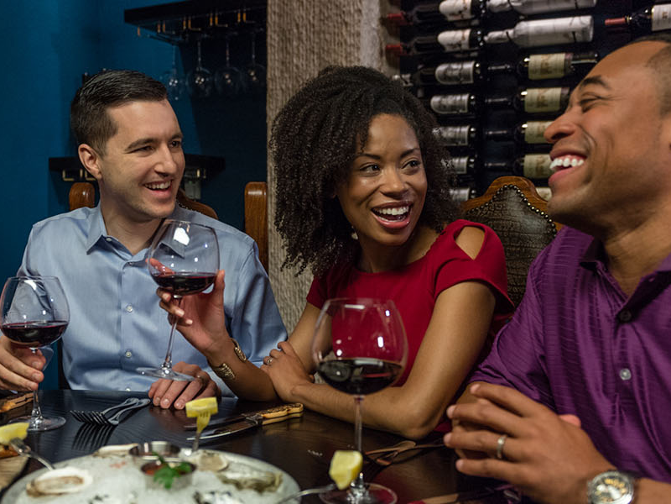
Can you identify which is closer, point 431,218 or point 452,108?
point 431,218

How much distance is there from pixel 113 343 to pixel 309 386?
771 millimetres

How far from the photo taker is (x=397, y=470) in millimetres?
1154

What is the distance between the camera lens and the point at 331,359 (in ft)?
3.51

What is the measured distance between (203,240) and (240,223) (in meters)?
2.75

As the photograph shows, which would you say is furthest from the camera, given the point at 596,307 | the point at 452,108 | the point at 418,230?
the point at 452,108

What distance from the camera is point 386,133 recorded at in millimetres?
1702

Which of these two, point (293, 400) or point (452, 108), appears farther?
point (452, 108)

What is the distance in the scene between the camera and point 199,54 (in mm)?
4105

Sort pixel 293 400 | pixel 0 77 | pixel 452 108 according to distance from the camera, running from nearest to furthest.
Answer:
1. pixel 293 400
2. pixel 452 108
3. pixel 0 77

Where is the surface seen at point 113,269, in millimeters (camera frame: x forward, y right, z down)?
(2123, -635, 49)

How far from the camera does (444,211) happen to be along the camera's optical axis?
1856mm

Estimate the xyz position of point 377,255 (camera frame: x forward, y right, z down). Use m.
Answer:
(1.83, 0.10, 0.01)

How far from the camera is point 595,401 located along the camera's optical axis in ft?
4.13

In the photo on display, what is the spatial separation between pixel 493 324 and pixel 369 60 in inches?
74.1

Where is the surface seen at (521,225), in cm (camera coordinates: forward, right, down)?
(209, 49, -7)

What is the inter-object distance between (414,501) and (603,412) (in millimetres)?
395

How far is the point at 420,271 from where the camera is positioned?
1.75 meters

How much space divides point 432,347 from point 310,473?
446 mm

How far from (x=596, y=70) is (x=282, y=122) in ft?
2.94

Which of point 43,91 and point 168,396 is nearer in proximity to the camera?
point 168,396

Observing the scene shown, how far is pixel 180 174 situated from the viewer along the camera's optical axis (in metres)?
2.21

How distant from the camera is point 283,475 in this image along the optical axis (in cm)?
98
